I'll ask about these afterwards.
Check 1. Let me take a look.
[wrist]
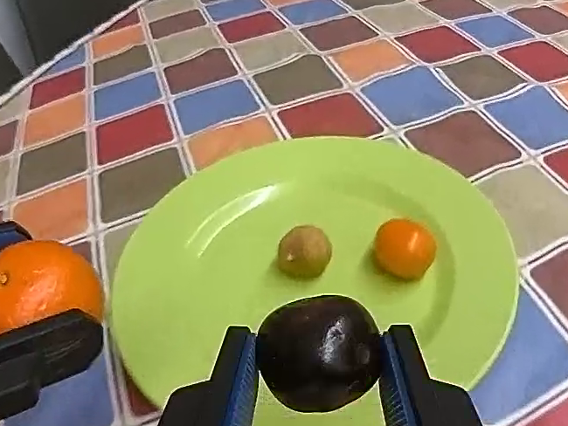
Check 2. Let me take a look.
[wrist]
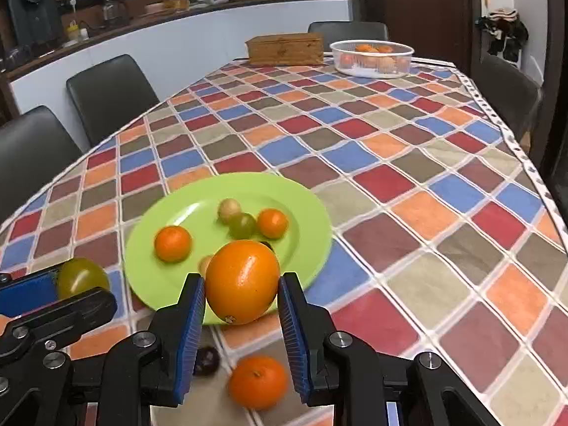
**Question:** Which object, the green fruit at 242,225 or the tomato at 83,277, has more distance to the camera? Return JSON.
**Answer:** {"value": "green fruit"}

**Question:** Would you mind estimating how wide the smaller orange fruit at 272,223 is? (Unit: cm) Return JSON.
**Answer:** {"value_cm": 3.3}

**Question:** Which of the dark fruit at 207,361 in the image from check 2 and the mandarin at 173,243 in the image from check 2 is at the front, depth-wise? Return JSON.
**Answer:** {"value": "dark fruit"}

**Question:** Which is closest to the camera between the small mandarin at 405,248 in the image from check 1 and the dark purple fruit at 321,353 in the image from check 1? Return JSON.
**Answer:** {"value": "dark purple fruit"}

